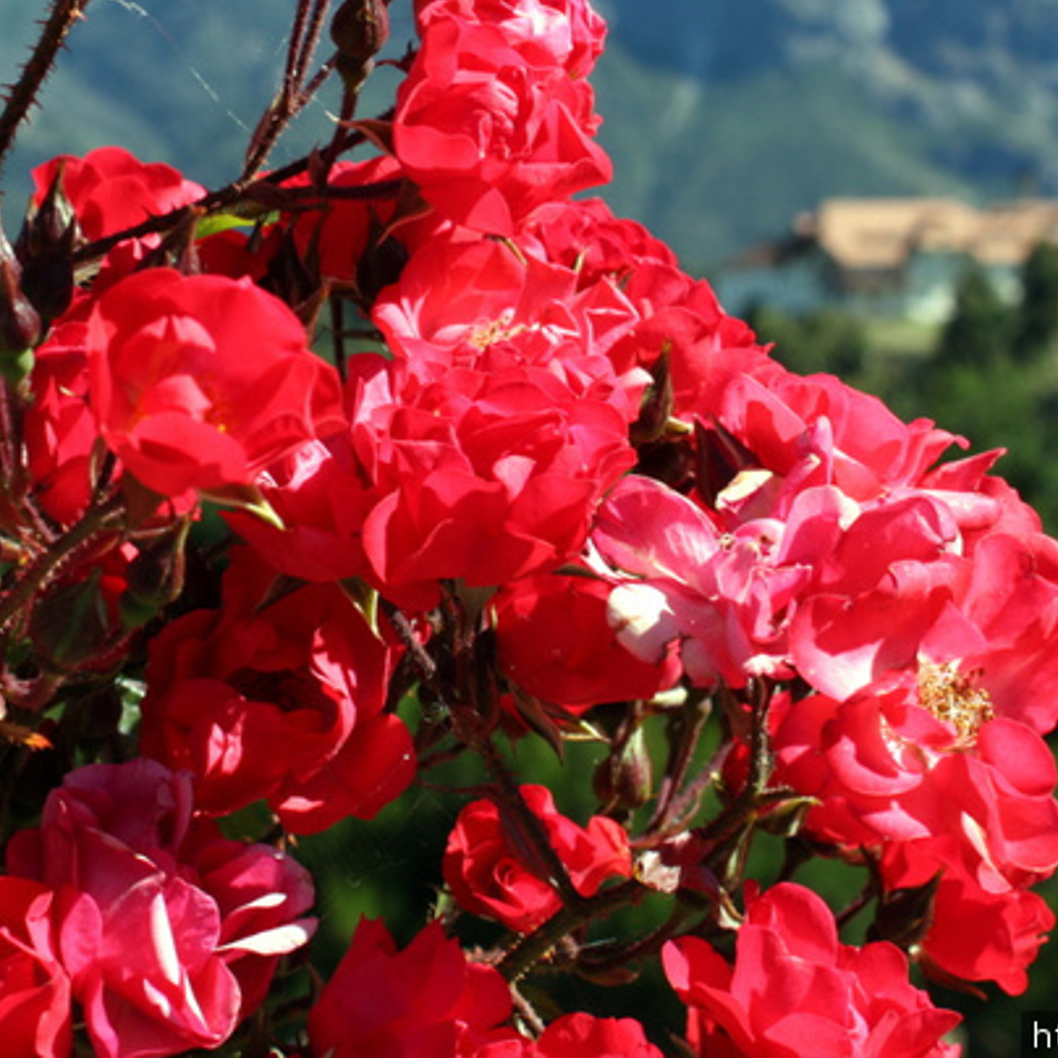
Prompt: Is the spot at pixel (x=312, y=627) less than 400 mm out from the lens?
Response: No.

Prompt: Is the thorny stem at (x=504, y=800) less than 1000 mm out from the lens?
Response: Yes.

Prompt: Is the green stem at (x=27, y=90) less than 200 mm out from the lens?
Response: No.

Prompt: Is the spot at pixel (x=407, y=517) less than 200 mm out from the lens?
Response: No.

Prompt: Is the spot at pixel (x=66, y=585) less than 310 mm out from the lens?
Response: No.

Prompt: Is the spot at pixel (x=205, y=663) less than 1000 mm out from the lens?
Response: Yes.

